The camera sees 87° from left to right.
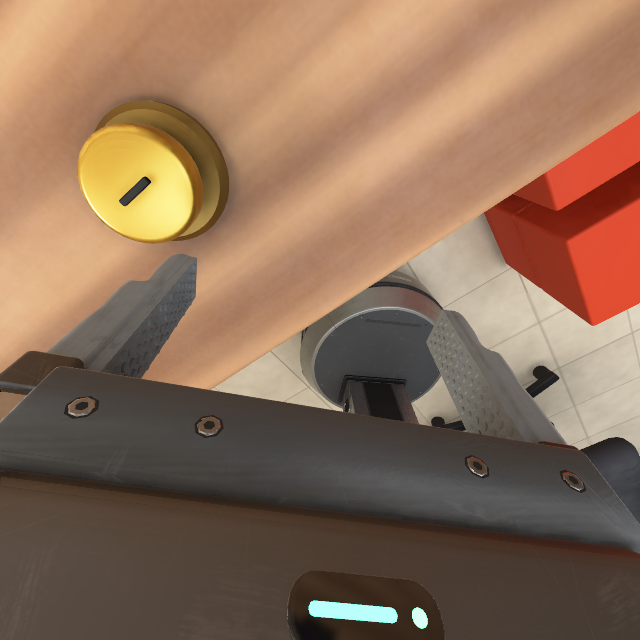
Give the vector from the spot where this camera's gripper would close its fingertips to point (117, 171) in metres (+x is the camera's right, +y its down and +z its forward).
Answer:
(-0.103, -0.068, 0.016)

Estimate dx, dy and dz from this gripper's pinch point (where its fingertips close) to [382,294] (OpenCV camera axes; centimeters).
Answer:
(19.8, -7.3, 90.1)

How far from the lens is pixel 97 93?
186 mm

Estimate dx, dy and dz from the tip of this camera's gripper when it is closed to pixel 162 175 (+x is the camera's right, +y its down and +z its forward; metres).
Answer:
(-0.081, -0.067, 0.018)

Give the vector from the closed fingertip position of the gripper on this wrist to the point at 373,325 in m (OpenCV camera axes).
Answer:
(0.172, 0.026, 0.914)

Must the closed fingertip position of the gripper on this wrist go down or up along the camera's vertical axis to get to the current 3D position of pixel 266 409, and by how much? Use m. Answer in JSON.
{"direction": "down", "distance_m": 0.025}

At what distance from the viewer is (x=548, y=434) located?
95 mm

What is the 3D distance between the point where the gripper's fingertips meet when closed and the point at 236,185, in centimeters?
11.6

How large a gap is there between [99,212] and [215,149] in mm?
74

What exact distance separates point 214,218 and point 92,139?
0.073m

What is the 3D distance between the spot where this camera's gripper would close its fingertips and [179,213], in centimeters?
9.6

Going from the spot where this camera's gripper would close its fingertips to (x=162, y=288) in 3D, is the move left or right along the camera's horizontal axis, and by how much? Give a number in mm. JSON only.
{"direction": "left", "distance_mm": 54}

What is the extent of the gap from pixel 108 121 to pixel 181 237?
0.234 ft

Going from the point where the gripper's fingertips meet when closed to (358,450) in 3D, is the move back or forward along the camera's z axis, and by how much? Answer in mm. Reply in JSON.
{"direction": "back", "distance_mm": 92}

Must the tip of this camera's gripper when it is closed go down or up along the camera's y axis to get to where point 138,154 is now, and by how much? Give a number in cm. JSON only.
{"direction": "up", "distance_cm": 7.4}

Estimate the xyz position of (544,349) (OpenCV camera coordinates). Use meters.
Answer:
(1.019, 0.134, 1.507)

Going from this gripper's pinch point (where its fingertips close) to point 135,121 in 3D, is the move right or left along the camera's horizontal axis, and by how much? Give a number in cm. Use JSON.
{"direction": "left", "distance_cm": 10.3}

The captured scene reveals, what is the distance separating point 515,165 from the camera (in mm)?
221

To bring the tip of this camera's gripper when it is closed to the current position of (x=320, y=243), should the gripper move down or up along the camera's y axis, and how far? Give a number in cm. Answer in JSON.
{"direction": "up", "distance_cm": 4.8}

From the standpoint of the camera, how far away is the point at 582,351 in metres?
1.529
